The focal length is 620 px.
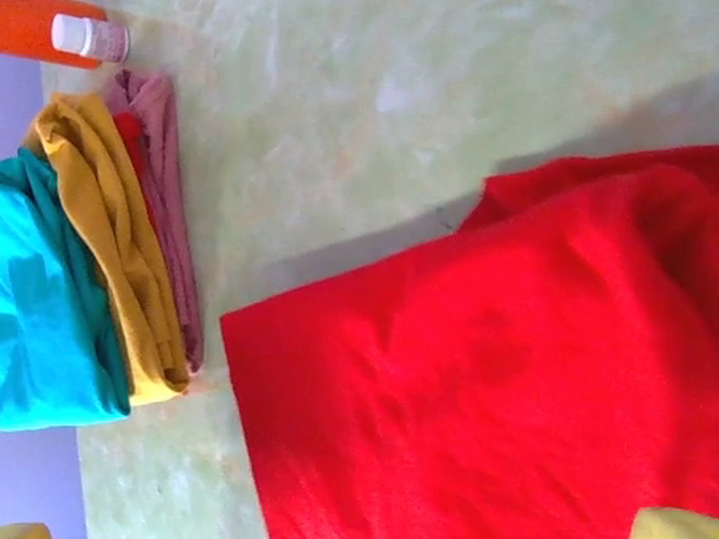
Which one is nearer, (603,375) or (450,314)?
(603,375)

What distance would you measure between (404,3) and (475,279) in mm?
144

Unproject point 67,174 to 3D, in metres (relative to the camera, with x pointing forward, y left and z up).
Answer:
(0.388, 0.185, 0.060)

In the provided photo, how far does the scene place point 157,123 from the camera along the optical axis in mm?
423

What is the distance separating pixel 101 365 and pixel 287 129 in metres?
0.203

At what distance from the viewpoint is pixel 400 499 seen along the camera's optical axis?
0.794ft

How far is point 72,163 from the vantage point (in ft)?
1.275

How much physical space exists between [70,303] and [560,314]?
32.5cm

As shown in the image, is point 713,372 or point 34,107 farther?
point 34,107

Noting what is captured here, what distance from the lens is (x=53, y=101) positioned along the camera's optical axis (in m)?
0.387

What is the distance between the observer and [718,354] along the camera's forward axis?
16.4 centimetres

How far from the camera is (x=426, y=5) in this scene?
273mm

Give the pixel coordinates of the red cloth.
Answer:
(533, 431)

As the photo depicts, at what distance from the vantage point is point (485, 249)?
0.202 metres

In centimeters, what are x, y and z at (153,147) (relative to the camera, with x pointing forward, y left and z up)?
(42.4, 14.1, 8.3)

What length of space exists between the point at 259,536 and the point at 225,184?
0.223 meters

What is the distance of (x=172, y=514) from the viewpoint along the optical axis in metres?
0.462

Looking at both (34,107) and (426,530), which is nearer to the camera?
(426,530)
